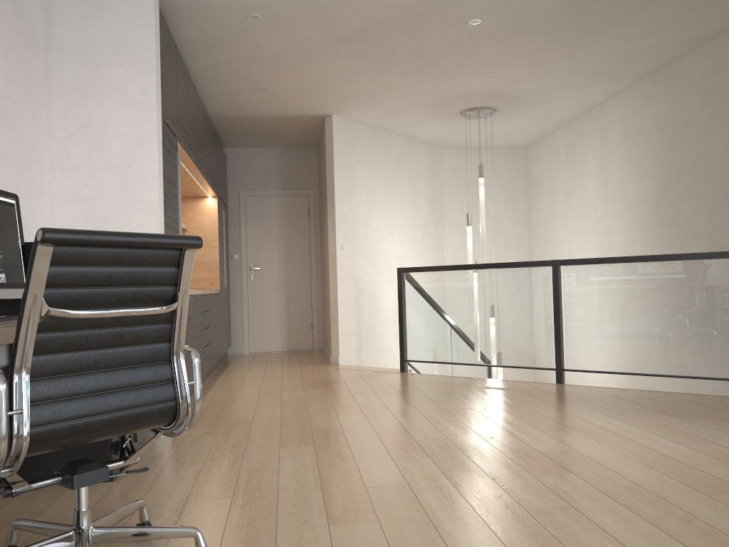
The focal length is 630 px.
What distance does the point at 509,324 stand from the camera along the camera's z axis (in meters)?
5.39

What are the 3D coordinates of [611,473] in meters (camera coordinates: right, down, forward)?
(1.06, 0.86, 2.71)

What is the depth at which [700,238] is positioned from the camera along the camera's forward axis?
16.9 ft

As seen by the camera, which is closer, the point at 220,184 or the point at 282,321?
the point at 220,184

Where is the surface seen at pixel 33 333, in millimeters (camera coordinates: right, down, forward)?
(-805, 147, 1538)

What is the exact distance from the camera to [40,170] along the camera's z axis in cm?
347

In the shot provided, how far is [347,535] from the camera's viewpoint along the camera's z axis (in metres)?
2.12

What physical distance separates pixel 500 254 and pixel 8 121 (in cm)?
668

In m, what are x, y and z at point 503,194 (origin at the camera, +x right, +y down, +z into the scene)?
(1.92, -1.09, 8.70)

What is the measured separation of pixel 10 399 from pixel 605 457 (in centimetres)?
250

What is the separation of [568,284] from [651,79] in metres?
2.23

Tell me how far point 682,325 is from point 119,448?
158 inches

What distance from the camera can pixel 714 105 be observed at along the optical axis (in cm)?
495

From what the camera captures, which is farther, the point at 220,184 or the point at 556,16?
the point at 220,184

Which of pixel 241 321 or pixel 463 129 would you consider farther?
pixel 241 321

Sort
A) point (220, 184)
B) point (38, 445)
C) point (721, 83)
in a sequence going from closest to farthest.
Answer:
point (38, 445) → point (721, 83) → point (220, 184)

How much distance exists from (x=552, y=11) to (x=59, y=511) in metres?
4.18

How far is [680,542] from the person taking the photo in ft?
6.50

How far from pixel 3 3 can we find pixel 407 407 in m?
3.27

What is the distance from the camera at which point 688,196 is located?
5.31 m

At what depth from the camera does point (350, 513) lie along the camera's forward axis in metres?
2.32

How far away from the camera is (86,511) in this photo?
5.87 feet

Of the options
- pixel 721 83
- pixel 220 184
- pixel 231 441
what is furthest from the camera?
pixel 220 184
